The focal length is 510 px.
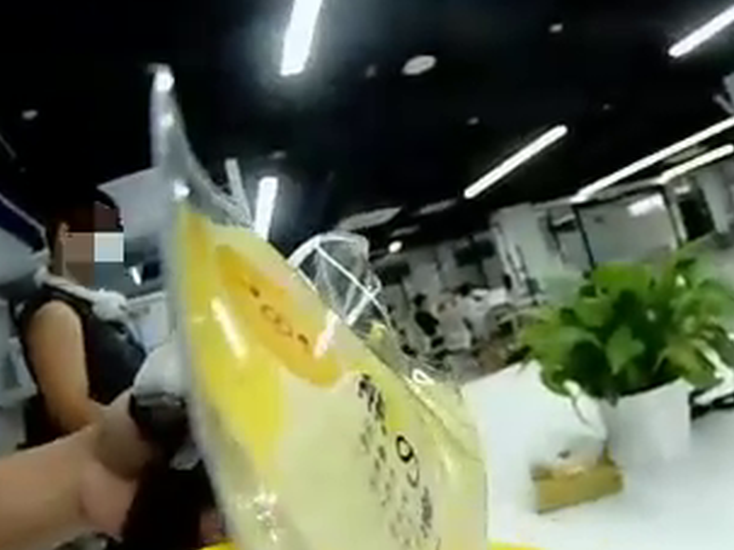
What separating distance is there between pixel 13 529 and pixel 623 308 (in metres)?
0.696

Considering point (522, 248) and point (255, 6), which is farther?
point (522, 248)

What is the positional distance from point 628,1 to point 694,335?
3.525 metres

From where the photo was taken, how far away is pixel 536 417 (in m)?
1.141

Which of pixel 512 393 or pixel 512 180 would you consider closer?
pixel 512 393

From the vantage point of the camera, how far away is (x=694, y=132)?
449.6cm

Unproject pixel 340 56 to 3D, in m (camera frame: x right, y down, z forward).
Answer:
(-0.175, -1.441, 3.165)

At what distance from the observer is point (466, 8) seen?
295.6cm

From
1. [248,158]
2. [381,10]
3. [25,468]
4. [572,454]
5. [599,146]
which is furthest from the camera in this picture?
[599,146]

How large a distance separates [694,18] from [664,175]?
1.878 meters

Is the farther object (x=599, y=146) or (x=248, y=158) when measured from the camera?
(x=599, y=146)

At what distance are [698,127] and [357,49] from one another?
3.817 meters

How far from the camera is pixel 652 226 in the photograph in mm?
4742

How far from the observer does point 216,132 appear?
3.497m

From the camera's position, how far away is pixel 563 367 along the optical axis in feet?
2.322

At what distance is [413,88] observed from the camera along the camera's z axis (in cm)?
372.3

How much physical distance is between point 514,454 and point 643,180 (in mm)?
4826

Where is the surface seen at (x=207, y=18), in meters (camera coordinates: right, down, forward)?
(-0.852, -1.397, 2.425)

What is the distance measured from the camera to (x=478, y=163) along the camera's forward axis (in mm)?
5152

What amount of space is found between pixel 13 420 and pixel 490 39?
378.4 cm

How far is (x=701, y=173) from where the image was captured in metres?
4.536

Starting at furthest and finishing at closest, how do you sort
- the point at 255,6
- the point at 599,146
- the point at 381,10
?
the point at 599,146
the point at 381,10
the point at 255,6

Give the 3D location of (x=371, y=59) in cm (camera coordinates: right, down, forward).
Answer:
(3.1, -146.3, 325.8)
